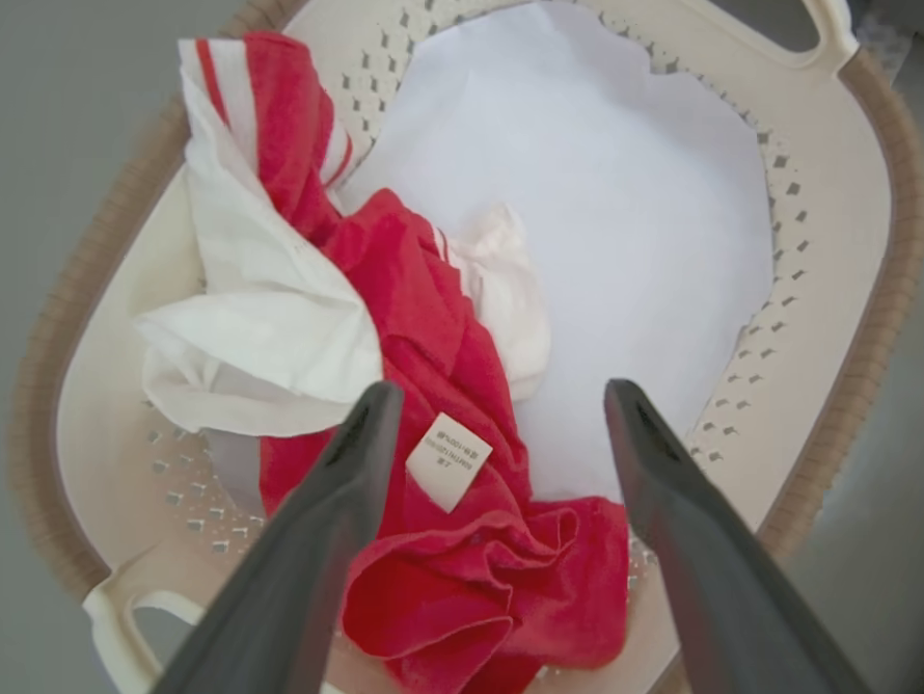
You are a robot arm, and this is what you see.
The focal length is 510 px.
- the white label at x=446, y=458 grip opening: 2.6cm
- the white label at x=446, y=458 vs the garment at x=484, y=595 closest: the garment
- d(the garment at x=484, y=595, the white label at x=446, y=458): 5.3cm
